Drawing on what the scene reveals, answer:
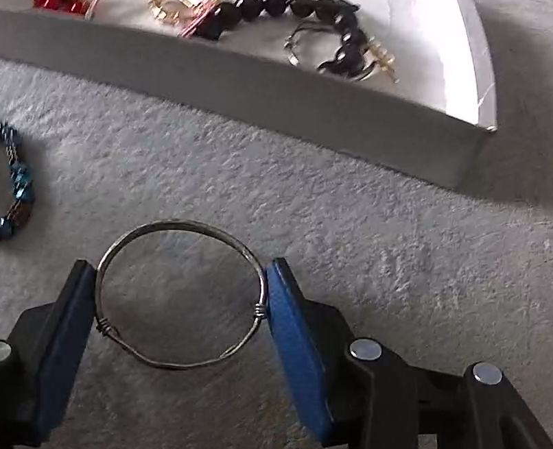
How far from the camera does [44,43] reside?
150 mm

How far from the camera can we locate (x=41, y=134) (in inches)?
5.87

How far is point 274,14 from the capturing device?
0.677ft

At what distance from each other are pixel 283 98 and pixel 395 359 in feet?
0.338

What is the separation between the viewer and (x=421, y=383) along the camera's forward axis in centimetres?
8.3

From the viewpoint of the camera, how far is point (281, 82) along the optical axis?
0.474 ft

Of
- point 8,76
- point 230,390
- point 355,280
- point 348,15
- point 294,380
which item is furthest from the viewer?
point 348,15

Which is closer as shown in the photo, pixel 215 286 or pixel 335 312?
pixel 335 312

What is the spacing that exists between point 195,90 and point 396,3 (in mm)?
164

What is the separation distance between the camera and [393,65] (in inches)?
7.98

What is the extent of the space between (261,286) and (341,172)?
60 mm

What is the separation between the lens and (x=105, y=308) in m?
0.122

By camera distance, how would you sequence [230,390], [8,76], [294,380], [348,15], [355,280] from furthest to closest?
[348,15] > [8,76] > [355,280] > [230,390] > [294,380]

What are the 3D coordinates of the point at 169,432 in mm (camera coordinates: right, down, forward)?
(-27, 60, 108)

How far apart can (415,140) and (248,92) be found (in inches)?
2.60

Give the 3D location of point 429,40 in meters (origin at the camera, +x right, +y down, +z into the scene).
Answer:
(0.096, -0.103, 0.223)

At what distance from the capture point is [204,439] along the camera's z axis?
0.109m

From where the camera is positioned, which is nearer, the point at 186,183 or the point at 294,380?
the point at 294,380

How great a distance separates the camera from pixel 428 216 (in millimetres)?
162

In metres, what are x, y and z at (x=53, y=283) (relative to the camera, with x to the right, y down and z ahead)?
(-0.070, 0.021, 0.122)

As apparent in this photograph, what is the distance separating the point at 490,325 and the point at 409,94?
113 millimetres

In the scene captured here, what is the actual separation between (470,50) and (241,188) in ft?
0.447

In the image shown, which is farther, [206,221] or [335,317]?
[206,221]
